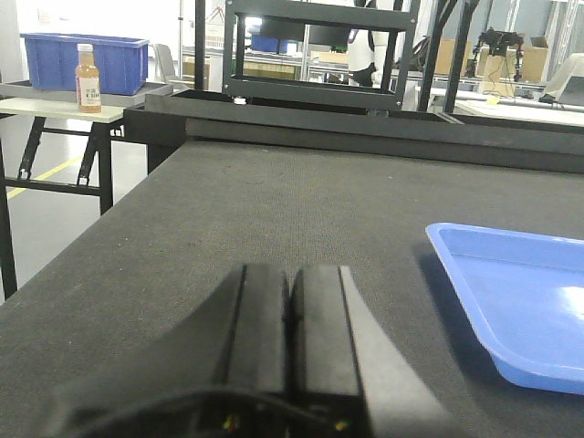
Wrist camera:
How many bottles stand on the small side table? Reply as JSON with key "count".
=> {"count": 1}
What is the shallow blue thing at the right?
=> It is a blue plastic tray.
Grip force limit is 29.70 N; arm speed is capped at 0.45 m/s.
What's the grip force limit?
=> 29.70 N
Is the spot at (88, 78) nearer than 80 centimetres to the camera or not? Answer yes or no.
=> no
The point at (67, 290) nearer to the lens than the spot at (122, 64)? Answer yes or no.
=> yes
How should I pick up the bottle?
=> Grip its sides, keep it upright.
